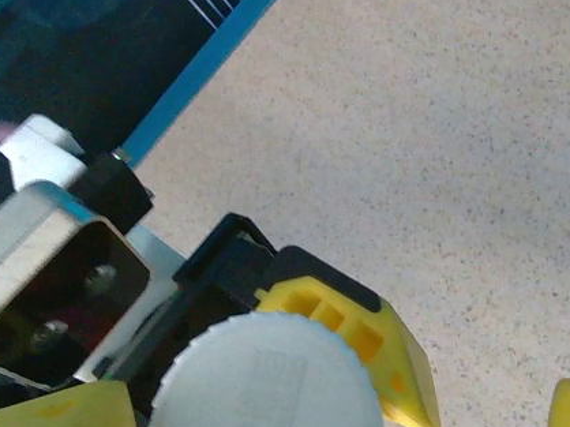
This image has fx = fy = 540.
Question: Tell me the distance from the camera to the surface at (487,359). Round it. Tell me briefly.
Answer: Roughly 38 cm from the viewpoint.

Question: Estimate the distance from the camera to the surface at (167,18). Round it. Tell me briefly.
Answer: Looks like 72 cm.

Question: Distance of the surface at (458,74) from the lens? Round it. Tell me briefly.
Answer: About 50 cm from the camera.

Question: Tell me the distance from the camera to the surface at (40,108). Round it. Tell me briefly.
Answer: About 68 cm from the camera.

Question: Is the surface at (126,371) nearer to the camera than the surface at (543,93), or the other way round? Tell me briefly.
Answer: The closer one is the surface at (126,371).

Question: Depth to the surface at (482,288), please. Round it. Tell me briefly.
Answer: The depth is 40 cm.

